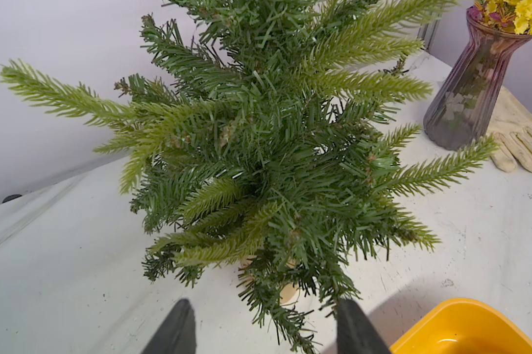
the yellow tray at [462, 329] left or right of hand ... right
axial distance tip to the yellow tray (cm) ... 16.9
